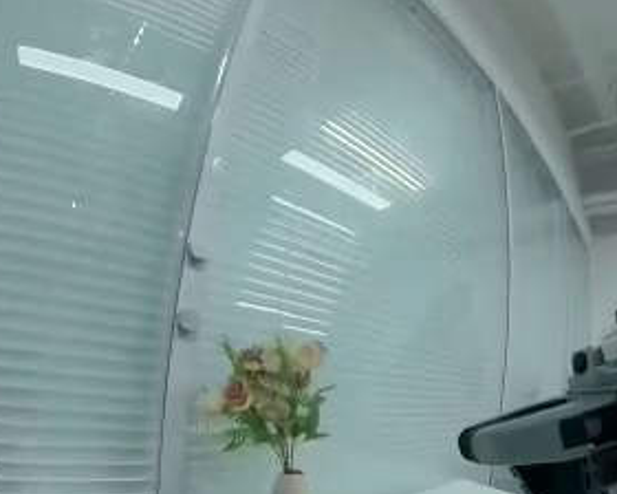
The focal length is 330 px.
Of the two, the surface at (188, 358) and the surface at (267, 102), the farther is the surface at (267, 102).
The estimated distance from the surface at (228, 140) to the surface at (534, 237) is 141.5 centimetres.
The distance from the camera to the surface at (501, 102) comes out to 147.0 centimetres.
